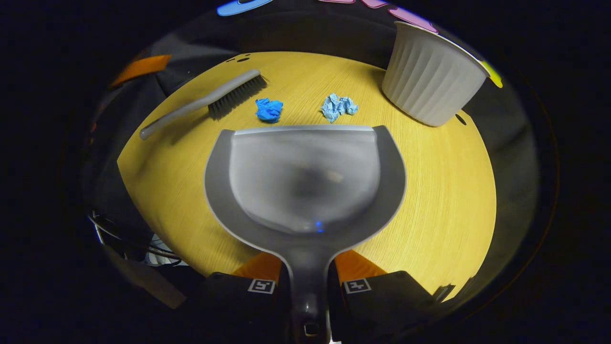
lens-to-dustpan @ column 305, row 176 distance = 0.170 m.
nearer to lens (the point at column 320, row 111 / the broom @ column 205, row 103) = The broom @ column 205, row 103.
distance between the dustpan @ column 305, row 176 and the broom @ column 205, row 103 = 0.217 m.
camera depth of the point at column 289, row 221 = 0.154 m.
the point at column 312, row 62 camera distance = 0.360 m.
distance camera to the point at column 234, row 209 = 0.142 m.
